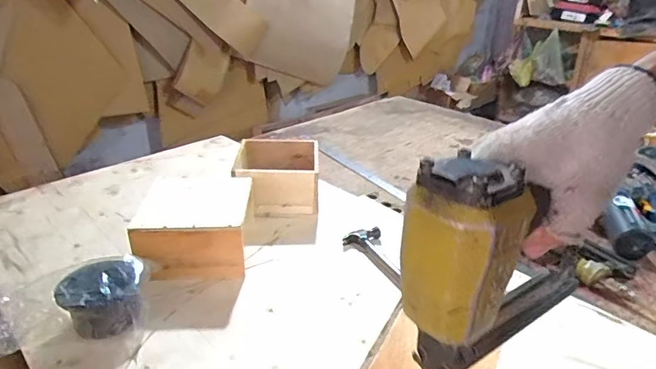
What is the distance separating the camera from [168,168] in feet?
3.519

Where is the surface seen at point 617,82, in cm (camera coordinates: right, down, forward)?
(18.8, -6.6, 29.6)

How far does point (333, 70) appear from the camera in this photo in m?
2.081

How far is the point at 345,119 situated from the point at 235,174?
66.8 centimetres

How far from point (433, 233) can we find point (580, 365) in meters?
0.465

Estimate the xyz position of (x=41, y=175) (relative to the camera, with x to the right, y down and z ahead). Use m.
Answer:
(-0.896, -0.029, 1.431)

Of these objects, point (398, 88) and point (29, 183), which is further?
point (398, 88)

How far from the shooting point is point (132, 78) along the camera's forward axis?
172.7 cm

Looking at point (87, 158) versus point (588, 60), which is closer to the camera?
point (87, 158)

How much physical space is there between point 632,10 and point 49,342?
2536mm

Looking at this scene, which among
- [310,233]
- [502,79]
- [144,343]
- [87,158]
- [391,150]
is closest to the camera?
[144,343]

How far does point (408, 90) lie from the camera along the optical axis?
8.129ft

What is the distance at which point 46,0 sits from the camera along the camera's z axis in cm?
127.5

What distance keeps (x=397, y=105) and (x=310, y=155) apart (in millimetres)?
657

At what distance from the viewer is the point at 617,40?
225.5 cm

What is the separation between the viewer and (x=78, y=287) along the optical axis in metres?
0.576

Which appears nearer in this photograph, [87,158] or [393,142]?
[393,142]

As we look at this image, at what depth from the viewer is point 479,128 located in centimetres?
133.5

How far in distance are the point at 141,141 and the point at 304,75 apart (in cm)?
73.4

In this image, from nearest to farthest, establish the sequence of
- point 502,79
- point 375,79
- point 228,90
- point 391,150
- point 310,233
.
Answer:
1. point 310,233
2. point 391,150
3. point 228,90
4. point 375,79
5. point 502,79

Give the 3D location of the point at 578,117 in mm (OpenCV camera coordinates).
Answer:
(158, -42, 288)

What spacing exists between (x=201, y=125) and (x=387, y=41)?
96.6 centimetres

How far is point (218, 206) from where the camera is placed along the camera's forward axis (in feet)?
2.434
